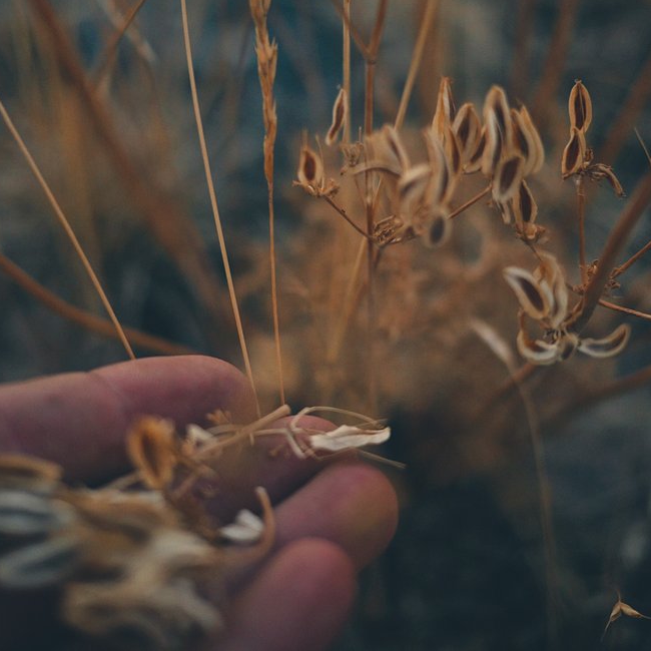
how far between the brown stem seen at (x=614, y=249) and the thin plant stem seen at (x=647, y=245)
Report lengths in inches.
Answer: Approximately 0.3 in
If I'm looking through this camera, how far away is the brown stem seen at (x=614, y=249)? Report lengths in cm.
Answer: Approximately 14.0 cm
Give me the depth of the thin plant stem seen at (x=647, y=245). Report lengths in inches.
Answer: Approximately 5.7 in
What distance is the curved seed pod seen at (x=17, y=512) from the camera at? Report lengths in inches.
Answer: Approximately 4.9 in
